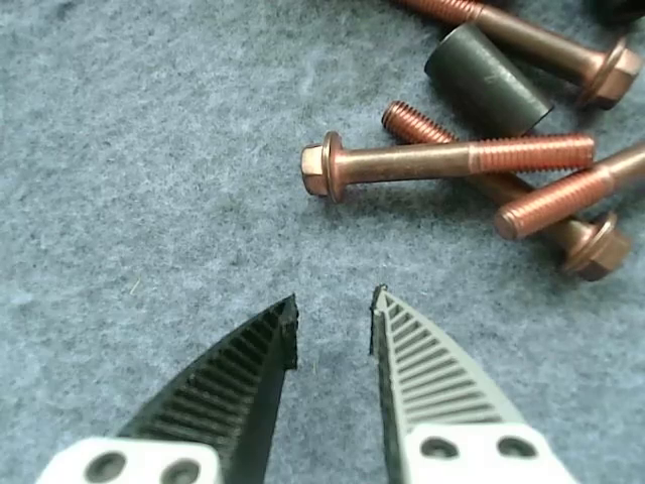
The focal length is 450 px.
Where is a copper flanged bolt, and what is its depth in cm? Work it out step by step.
Position in the image: (330, 166)
Endpoints: (301, 166), (561, 168)
Apparent size = sqrt((561 - 301)^2 + (168 - 166)^2) = 260 px
Physical size: about 6.8 cm
Distance from the camera = focal length * physical size / apparent size = 450 * 6.8 / 260 = 11.8 cm
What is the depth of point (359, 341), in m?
0.137
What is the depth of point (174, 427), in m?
0.084
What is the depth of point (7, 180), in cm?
15.6
